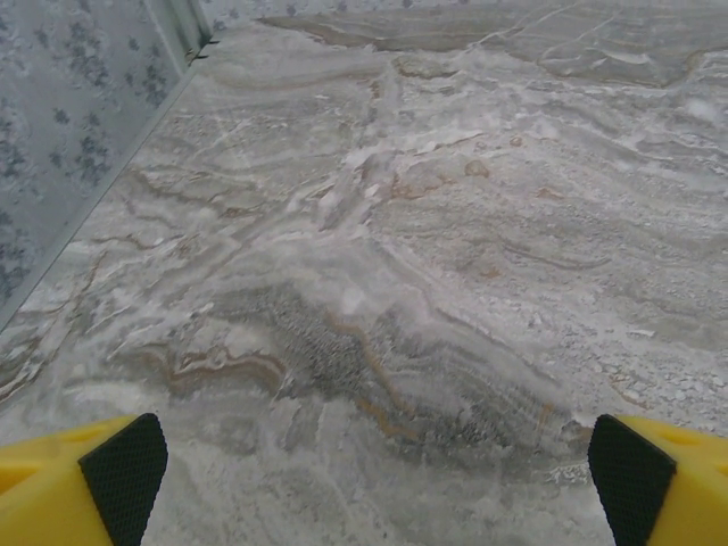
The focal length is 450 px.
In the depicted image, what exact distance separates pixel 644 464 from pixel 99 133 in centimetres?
41.6

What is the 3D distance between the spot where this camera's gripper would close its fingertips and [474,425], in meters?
0.09

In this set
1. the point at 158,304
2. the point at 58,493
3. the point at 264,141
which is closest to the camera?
the point at 58,493

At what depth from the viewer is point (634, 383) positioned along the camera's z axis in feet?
0.56

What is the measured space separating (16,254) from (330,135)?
8.86 inches

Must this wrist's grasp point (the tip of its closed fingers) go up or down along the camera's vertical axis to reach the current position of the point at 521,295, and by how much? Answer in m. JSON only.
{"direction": "up", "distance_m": 0.025}

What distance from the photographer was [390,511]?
0.15 m

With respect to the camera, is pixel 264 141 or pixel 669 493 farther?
pixel 264 141

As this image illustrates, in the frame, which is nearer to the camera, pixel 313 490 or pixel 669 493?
pixel 669 493

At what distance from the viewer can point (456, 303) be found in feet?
0.67

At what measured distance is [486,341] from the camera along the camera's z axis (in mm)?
190

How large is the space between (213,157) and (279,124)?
52mm

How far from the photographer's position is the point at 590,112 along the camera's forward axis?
0.905 ft

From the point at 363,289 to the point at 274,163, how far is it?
0.12 m

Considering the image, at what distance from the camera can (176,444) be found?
18.1cm

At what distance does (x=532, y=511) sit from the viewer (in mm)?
150

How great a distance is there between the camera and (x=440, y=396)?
0.18 metres

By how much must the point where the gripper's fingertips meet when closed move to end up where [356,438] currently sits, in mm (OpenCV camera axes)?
(-6, 29, 80)

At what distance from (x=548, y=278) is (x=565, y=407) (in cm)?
6.2

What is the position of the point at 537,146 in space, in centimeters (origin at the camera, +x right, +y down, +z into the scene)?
(9.9, -7.5, 26.3)

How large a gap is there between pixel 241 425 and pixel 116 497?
107 mm

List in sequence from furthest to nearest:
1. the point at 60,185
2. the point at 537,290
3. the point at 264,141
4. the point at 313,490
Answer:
the point at 60,185
the point at 264,141
the point at 537,290
the point at 313,490

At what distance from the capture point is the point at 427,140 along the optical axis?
0.28m

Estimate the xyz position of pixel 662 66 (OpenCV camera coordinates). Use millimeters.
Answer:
(196, -138, 295)

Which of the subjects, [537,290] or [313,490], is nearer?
[313,490]

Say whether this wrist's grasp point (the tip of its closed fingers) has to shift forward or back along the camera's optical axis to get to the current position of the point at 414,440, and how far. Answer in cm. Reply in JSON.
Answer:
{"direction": "forward", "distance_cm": 7.6}

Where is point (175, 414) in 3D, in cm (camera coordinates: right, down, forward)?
(-8.3, 6.0, 18.9)
